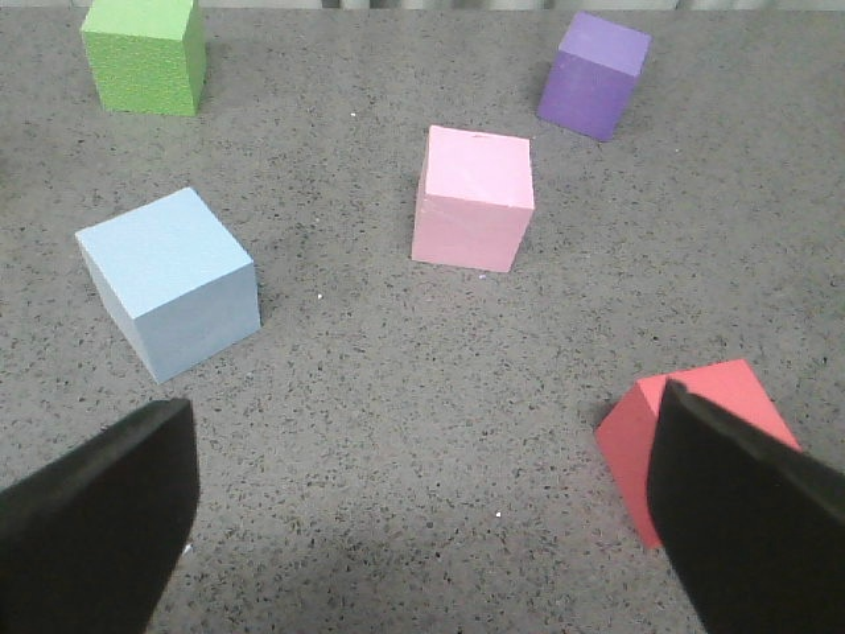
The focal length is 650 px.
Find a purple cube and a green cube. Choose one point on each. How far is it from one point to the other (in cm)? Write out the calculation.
Purple cube: at (596, 74), depth ≈ 46.5 cm
Green cube: at (141, 52), depth ≈ 41.2 cm
Offset across the image ≈ 30.1 cm
Depth offset = 46.5 − 41.2 = 5.3 cm
Total distance = √(offset across the image² + depth offset²) = √(30.1² + 5.3²) = 30.6 cm
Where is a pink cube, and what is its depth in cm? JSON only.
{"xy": [474, 198], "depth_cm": 36.1}
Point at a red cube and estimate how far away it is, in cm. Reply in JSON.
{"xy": [726, 386], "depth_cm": 31.0}
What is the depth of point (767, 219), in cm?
47.4
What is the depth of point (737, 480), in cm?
7.9
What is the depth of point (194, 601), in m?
0.28
